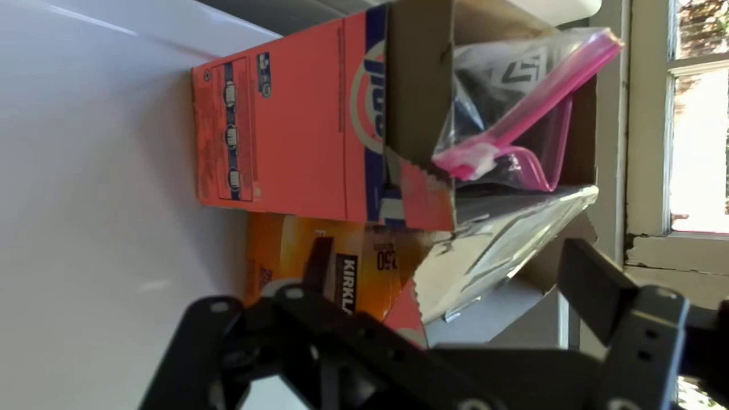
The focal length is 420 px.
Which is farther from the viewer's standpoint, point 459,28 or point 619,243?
point 619,243

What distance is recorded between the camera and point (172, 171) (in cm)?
29.4

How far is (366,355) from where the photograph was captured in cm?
8.4

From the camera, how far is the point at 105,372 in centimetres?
26.6

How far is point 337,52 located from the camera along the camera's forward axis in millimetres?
205

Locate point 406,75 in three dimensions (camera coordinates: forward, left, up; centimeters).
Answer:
(17.9, -1.6, 5.6)

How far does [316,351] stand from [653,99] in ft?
2.315

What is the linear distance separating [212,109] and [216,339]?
22.5cm

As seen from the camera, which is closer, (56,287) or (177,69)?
(56,287)

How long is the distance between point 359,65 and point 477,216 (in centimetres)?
8.9

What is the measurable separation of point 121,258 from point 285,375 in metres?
0.207

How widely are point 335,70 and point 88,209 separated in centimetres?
17.7

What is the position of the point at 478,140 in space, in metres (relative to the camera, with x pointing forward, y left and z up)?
(0.163, -0.043, 0.026)

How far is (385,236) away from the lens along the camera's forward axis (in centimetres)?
27.3

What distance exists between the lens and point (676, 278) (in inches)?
23.44

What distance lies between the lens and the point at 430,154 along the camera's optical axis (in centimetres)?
17.0

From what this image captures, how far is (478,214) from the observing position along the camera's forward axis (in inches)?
7.57

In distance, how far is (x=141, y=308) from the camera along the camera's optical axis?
281 mm

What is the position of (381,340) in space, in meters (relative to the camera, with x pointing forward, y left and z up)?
(0.088, -0.003, -0.029)

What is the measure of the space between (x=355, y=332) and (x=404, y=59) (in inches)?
5.03

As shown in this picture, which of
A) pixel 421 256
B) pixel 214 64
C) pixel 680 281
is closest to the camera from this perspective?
pixel 421 256

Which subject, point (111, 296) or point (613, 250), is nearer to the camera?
point (111, 296)

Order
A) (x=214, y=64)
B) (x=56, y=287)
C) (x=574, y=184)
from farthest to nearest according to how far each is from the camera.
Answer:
(x=574, y=184) > (x=214, y=64) > (x=56, y=287)
